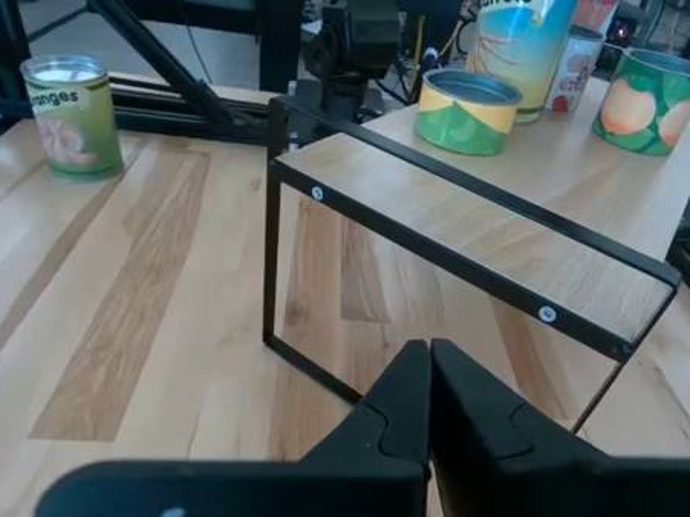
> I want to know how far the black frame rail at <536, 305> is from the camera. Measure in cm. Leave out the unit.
21.6
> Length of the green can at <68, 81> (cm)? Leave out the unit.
11.3
